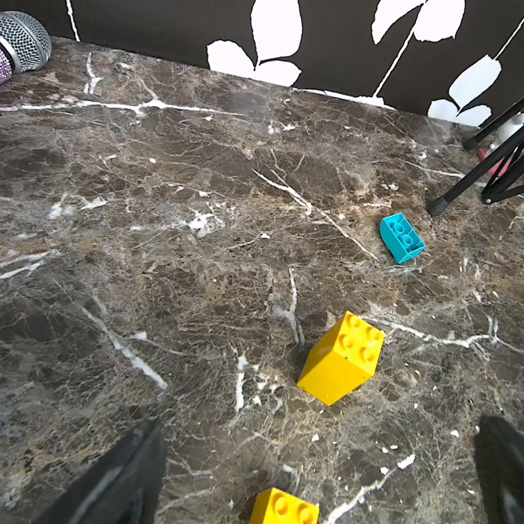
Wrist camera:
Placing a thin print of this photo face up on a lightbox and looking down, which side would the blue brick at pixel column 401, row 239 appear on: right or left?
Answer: Right.
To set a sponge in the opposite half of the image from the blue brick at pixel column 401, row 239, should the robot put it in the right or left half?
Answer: Left.
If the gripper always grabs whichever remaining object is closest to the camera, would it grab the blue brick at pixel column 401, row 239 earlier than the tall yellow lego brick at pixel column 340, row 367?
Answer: No.
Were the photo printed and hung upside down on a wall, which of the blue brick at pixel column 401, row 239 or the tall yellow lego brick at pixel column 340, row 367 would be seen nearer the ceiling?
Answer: The tall yellow lego brick.
